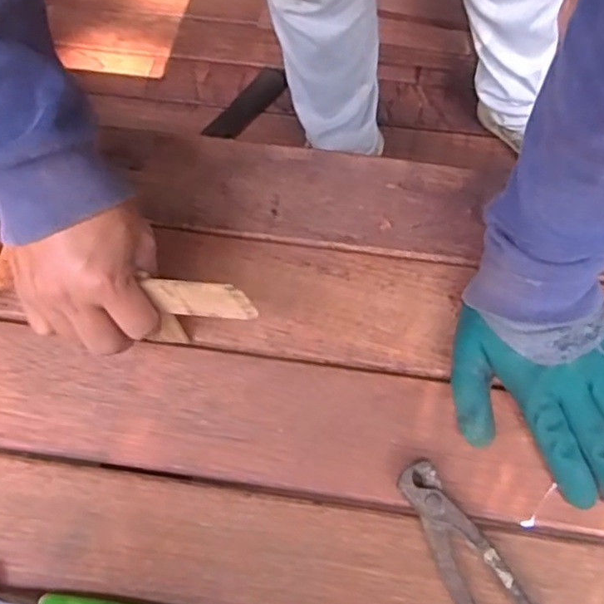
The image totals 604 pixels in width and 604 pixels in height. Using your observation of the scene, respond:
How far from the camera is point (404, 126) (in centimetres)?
99.7

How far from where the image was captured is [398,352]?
1.497 feet

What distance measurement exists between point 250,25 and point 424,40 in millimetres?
311

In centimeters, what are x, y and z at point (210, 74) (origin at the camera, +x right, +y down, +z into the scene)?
(-14.5, -37.6, 106.6)

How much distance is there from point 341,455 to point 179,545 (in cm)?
11.9

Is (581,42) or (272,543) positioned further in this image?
(272,543)

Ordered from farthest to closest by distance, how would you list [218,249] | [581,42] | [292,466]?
[218,249]
[292,466]
[581,42]

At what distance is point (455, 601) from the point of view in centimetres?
38.9

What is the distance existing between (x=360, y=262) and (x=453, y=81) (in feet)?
2.122

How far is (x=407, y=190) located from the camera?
0.502 meters

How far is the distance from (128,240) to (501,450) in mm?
283

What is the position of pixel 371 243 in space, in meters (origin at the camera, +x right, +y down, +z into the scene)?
(0.057, -0.046, 0.494)

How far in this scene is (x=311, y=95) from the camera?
825 millimetres

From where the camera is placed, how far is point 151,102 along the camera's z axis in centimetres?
105.5

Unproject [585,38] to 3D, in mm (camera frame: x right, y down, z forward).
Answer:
(136, -126, 291)

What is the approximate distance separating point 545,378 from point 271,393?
0.190 m

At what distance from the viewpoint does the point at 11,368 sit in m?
0.483

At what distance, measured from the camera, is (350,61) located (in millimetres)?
758

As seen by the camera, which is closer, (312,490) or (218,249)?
(312,490)

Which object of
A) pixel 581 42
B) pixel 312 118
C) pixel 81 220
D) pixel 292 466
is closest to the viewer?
pixel 581 42

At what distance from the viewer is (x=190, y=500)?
0.436 m

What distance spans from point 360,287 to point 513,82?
51.5 cm

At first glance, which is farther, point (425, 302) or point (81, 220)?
point (425, 302)
